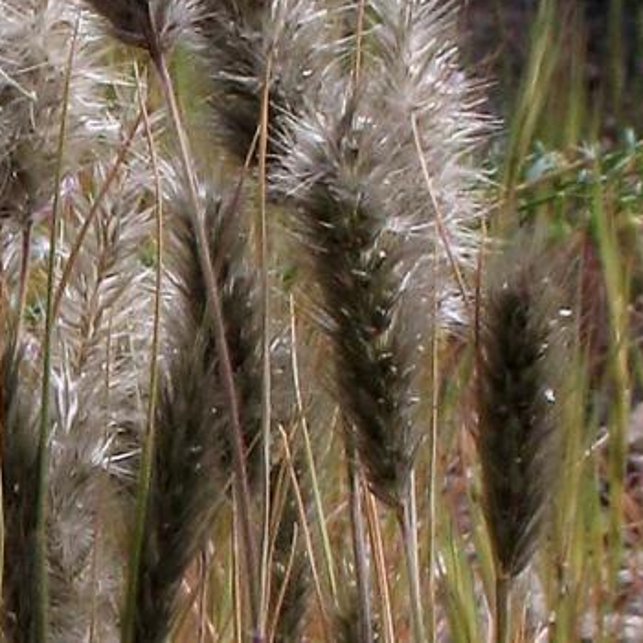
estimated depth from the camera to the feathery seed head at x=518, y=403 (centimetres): 56.3
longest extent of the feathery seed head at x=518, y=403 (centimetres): 5.8
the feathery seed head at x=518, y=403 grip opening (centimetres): 1.5
